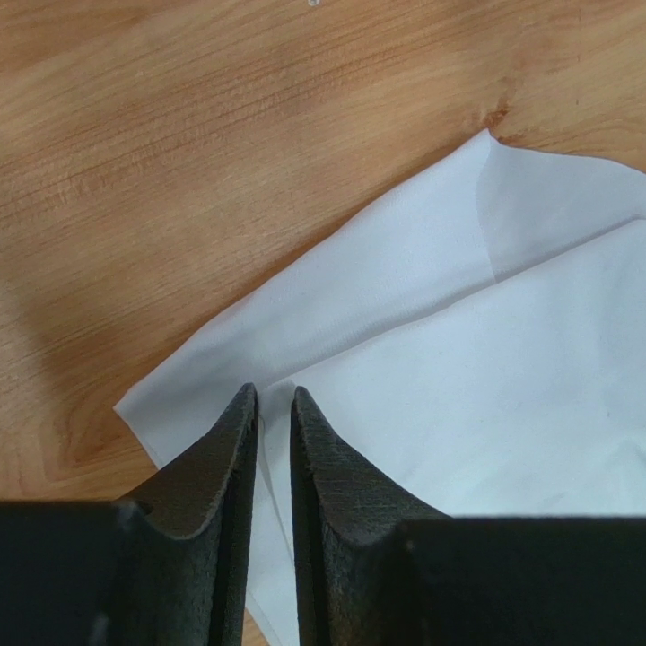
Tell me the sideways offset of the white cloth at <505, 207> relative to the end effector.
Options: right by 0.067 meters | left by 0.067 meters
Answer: right by 0.067 meters
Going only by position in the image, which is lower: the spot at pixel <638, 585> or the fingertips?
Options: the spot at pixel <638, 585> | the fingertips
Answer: the spot at pixel <638, 585>
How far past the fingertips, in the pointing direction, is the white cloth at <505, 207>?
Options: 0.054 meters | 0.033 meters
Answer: 0.054 meters
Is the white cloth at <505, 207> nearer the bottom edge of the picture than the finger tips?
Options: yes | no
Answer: no
